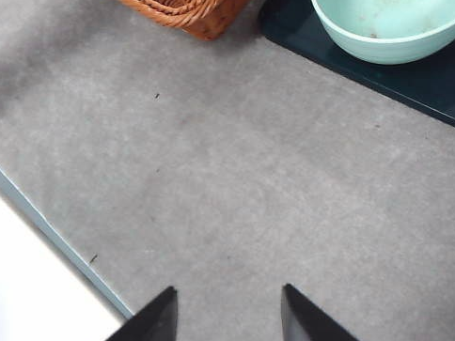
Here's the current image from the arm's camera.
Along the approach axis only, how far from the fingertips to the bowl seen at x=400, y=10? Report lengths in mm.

about 265 millimeters

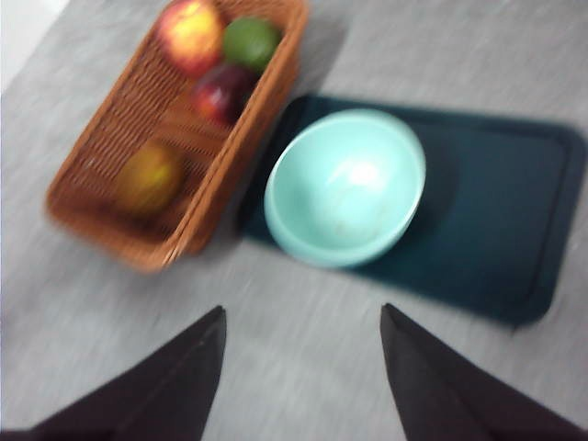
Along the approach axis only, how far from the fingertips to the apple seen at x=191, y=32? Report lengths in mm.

about 374 millimeters

